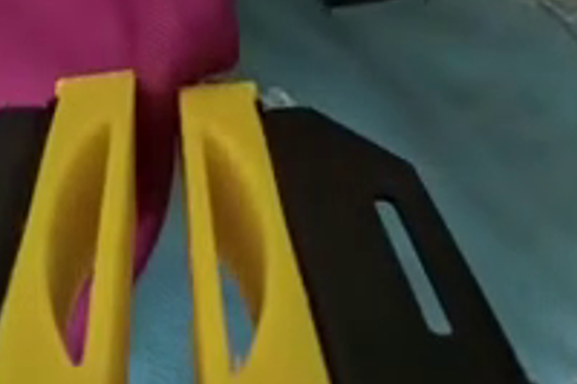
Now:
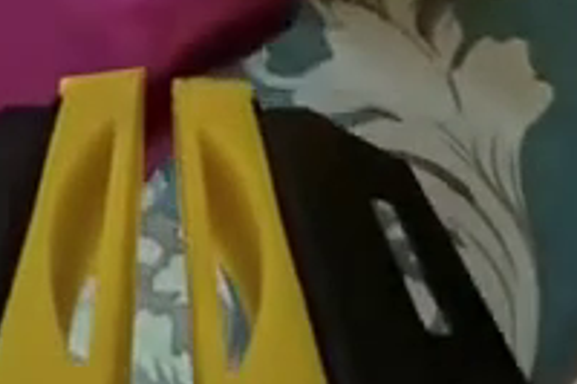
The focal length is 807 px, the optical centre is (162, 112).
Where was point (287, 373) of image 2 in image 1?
moved
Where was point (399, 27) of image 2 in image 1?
out of view
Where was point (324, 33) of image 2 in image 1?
out of view
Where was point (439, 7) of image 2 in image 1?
out of view
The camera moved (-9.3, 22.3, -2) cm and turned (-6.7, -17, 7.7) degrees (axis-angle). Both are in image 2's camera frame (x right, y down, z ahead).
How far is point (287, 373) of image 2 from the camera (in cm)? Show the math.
Same point in image 1: it moved, so can't triangulate
Depth ≈ 8.0 cm
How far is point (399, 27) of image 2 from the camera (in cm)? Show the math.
Same point in image 1: out of view, so can't triangulate
Depth ≈ 26.1 cm
